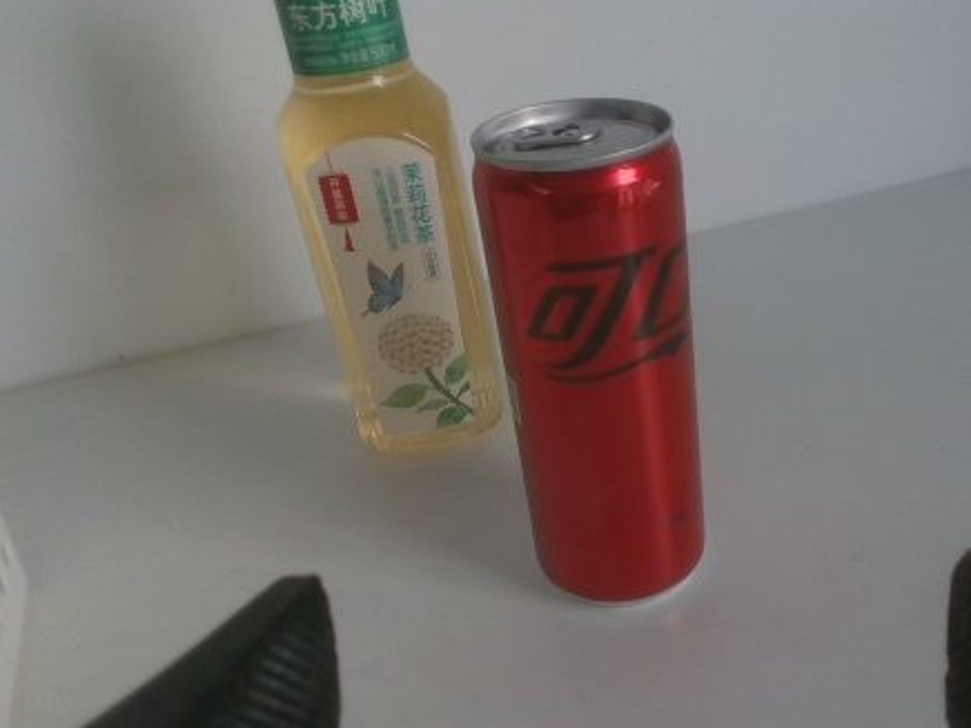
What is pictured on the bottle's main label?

It shows a blue butterfly above a pale round flower with green leaves.

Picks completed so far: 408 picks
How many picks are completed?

408 picks

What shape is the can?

A tall cylinder

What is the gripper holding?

Nothing

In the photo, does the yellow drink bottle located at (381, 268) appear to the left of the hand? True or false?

true

